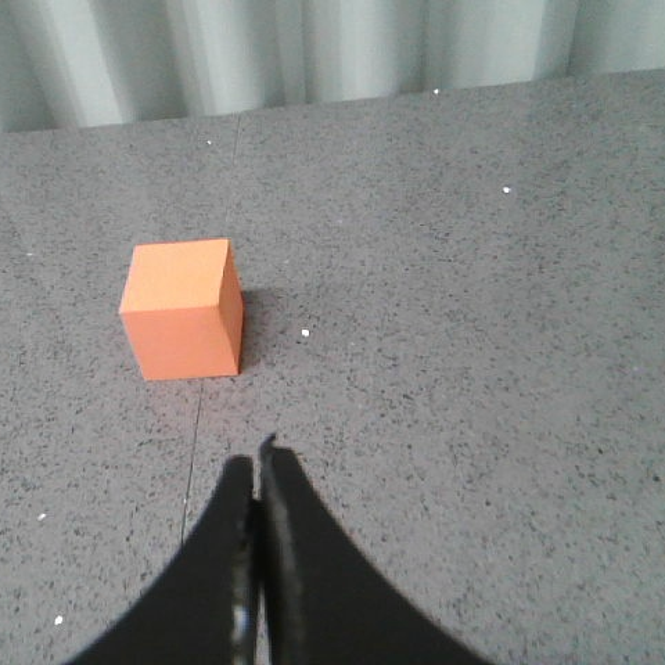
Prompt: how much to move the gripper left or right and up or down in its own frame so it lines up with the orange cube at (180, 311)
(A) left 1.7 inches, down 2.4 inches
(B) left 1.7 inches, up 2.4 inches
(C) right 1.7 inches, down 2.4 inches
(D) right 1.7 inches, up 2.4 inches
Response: A

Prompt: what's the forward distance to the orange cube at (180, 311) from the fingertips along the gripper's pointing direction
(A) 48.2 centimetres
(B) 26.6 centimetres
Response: B

